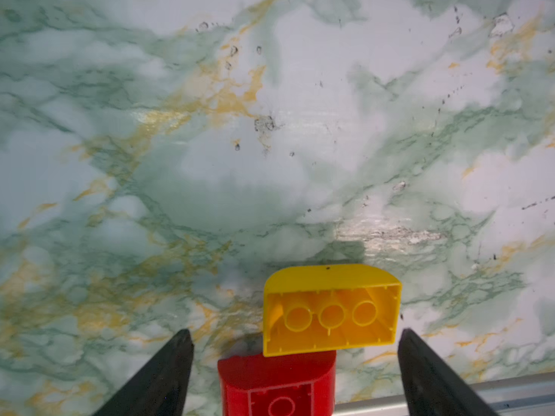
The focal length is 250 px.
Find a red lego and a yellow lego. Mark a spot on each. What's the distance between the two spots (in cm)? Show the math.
Red lego: pixel (276, 395), depth ≈ 12.5 cm
Yellow lego: pixel (331, 308), depth ≈ 12.1 cm
Difference across the image ≈ 5.0 cm
Depth difference = 12.5 − 12.1 = 0.4 cm
Distance = √(difference across the image² + depth difference²) = √(5.0² + 0.4²) = 5.0 cm
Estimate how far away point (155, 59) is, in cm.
10.4
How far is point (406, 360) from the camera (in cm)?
8.7
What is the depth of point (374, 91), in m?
0.120
